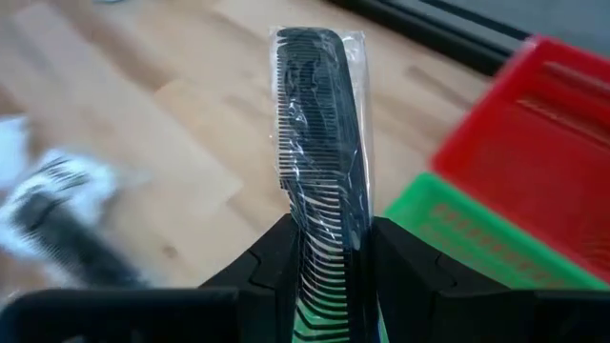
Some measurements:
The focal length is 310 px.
What planar nudge makes the fingers point straight at the green bin at 477,250, in inches? -> right: 3.5 in; down: 1.9 in
Robot, how far up or down in your own frame do you need to shift to line up with the wrapped black comb at 319,124, in inches? -> up: 1.3 in
how far is the wrapped black comb at 319,124 off the gripper centerline, left or right, in inches? -> left: 0.2 in
